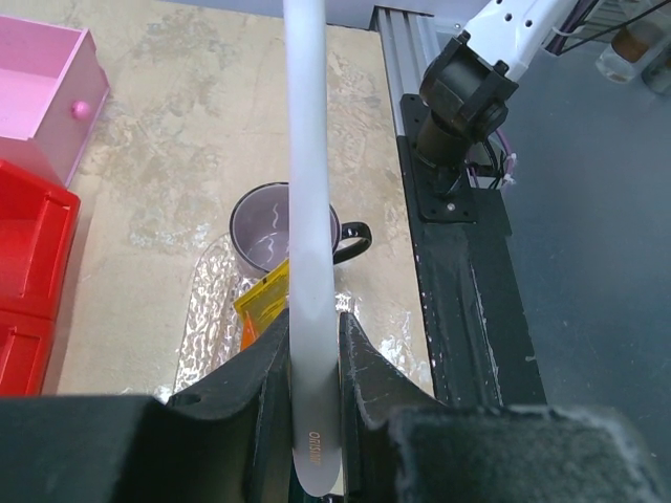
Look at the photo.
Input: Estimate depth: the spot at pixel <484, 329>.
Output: 41.9 cm
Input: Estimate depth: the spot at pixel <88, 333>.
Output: 35.2 cm
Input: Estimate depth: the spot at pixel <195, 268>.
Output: 39.7 cm
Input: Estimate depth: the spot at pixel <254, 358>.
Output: 9.7 cm
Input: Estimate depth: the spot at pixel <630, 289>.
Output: 47.6 cm
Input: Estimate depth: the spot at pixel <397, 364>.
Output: 39.2 cm
